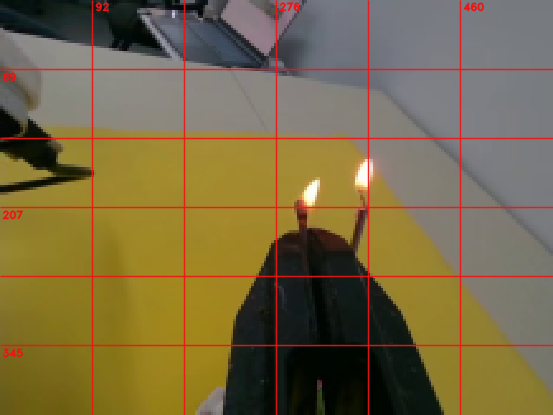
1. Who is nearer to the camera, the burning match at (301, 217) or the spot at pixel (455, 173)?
burning match at (301, 217)
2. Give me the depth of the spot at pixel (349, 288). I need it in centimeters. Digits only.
6.8
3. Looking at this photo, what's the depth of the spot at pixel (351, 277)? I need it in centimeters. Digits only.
7.1
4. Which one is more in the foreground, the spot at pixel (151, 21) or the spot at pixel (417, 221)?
spot at pixel (417, 221)
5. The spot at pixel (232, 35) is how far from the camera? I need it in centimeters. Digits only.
110.8
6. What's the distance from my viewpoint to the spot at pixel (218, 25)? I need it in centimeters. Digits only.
115.0
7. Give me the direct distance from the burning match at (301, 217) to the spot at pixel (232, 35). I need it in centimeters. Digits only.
116.3
